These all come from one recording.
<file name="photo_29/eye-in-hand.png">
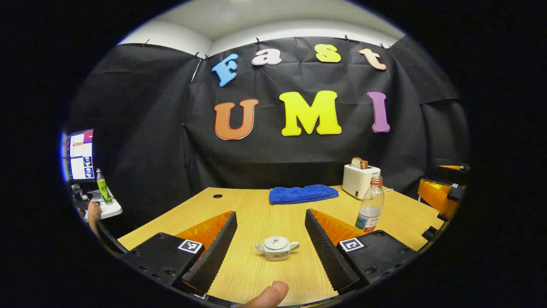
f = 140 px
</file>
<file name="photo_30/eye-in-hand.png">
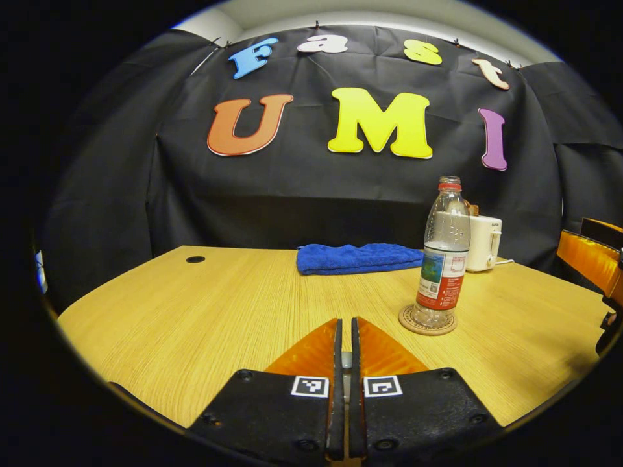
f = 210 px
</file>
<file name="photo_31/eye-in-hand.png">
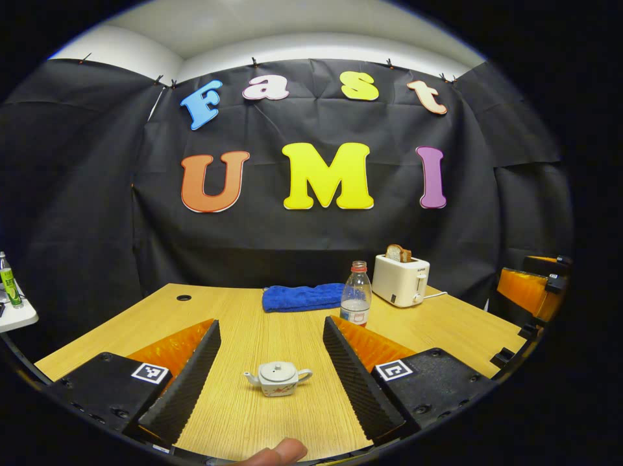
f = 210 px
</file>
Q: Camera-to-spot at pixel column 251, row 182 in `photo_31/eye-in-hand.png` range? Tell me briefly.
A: 75.5 cm.
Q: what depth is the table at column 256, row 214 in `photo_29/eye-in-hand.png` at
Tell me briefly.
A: 49.8 cm or so.
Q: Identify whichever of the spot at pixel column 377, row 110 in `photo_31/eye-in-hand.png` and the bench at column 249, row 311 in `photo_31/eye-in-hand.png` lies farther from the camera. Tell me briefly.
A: The spot at pixel column 377, row 110 in `photo_31/eye-in-hand.png`.
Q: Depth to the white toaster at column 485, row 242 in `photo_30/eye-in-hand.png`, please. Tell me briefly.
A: I'd say 36.6 cm.
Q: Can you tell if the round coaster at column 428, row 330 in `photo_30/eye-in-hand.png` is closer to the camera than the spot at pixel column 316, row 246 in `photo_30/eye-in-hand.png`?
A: Yes
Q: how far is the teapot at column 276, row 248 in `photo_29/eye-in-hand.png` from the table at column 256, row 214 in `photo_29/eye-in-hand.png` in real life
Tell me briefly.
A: About 29.4 cm apart.
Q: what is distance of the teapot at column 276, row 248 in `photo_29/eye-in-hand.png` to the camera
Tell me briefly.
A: That's 21.7 cm.
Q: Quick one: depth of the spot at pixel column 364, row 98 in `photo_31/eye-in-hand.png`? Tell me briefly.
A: Maybe 74.0 cm.
